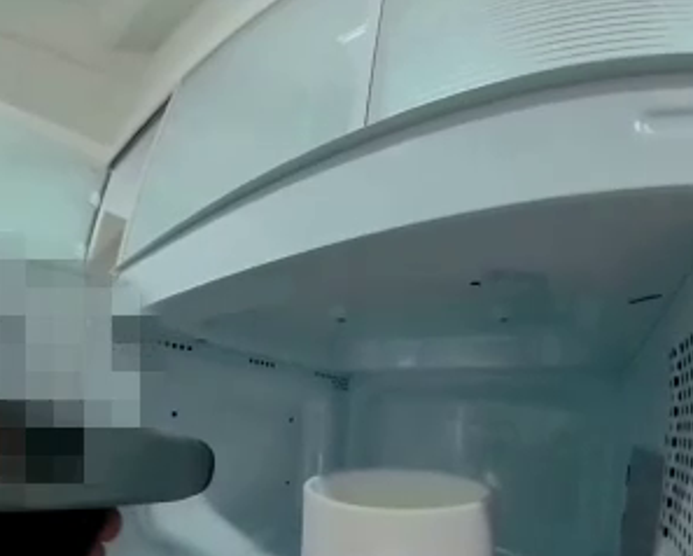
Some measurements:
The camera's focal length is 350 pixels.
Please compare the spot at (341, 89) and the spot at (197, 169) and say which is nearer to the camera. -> the spot at (341, 89)
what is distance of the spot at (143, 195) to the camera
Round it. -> around 154 cm
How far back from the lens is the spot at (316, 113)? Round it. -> around 83 cm
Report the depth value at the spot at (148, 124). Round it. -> around 217 cm
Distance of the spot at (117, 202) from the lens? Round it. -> around 224 cm
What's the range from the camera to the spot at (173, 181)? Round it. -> around 130 cm
